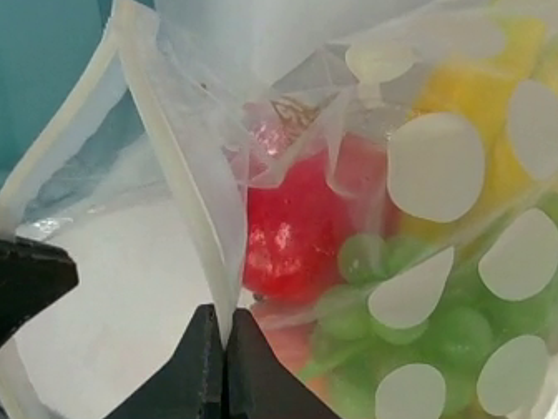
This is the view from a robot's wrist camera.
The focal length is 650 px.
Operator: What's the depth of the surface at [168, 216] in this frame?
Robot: ~408 mm
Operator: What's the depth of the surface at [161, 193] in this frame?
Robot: ~408 mm
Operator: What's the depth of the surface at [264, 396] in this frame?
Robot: ~91 mm
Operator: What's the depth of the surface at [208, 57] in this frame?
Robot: ~388 mm
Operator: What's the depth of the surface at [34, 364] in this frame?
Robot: ~464 mm
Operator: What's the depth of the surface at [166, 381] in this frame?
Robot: ~97 mm
